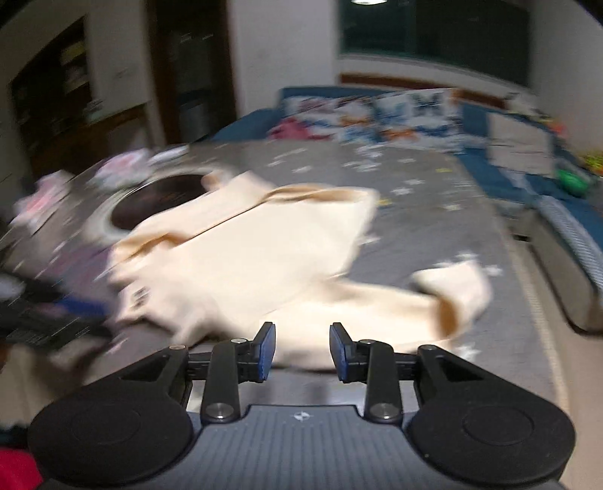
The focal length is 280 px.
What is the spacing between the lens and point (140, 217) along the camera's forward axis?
42.1cm

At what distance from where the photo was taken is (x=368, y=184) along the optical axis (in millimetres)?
449

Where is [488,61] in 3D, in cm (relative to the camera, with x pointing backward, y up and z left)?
(-169.9, 193.3, -180.7)

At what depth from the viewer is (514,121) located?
1372mm

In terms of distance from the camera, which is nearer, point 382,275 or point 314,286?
point 314,286

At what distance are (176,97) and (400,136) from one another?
207.2 cm

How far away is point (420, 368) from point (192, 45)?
14.388ft

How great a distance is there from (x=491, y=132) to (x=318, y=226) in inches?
76.30

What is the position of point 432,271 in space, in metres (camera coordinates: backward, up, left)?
(-0.249, -0.009, -0.126)

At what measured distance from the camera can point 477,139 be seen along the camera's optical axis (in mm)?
1566

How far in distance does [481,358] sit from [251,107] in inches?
87.78

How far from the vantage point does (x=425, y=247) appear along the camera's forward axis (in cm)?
31.5

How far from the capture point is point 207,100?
3.045m

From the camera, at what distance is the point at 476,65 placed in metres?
1.775

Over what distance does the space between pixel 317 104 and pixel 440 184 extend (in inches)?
59.36

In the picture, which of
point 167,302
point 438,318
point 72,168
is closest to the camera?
point 438,318

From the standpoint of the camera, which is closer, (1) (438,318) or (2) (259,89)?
(1) (438,318)

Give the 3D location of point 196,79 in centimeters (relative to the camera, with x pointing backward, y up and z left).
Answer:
(-311.7, 256.1, 147.7)

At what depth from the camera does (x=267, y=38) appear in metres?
1.551

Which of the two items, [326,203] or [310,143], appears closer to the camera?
[326,203]

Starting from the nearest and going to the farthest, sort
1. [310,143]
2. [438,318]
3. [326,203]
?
[438,318], [326,203], [310,143]

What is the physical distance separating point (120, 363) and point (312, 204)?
307 millimetres

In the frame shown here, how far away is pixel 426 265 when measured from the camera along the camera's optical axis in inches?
11.39
